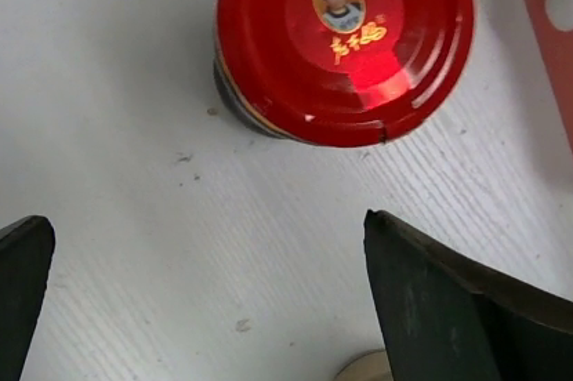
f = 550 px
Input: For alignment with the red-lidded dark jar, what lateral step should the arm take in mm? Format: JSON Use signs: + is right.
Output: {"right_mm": 34}
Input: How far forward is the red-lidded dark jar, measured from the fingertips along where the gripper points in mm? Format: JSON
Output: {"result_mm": 33}
